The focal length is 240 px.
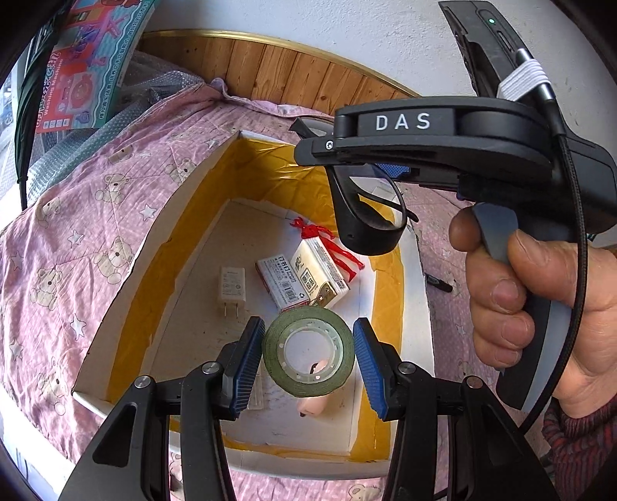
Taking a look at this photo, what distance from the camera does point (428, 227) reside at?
1.604 ft

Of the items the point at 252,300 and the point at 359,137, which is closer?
the point at 359,137

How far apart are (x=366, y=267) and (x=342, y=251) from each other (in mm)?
44

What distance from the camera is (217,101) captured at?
1.655 feet

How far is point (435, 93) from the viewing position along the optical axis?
448 mm

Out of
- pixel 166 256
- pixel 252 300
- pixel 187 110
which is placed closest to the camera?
pixel 166 256

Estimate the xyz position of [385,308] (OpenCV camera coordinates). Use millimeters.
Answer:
(82, 51, 241)

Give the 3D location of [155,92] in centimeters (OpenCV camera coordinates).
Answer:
(-37.9, -41.9, 38.2)

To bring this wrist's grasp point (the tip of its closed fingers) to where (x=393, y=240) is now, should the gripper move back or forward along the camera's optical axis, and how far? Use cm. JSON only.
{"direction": "forward", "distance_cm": 2.8}

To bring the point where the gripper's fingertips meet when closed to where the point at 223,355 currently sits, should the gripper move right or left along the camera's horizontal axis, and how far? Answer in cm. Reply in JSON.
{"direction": "left", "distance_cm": 3.4}

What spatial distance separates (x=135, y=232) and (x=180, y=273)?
0.11 m

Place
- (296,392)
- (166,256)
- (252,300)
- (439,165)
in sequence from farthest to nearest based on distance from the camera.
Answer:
(252,300)
(166,256)
(296,392)
(439,165)

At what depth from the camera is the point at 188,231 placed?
218 millimetres

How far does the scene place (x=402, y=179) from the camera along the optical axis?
153mm

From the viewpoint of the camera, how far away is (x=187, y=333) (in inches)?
8.38

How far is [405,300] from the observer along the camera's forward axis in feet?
0.69

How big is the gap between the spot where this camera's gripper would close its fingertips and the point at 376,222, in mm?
81

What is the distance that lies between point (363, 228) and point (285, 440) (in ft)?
0.68

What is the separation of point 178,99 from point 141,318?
0.52 m

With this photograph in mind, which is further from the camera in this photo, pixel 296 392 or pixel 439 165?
pixel 296 392

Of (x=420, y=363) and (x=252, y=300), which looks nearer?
(x=420, y=363)

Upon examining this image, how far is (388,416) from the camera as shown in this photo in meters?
0.06

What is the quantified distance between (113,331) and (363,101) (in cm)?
68.0

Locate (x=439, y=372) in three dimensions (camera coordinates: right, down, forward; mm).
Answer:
(190, 162, 279)

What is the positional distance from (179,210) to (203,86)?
1.584 ft

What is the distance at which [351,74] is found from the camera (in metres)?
0.46

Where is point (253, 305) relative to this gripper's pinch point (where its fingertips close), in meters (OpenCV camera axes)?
(-0.060, 0.015, 0.127)
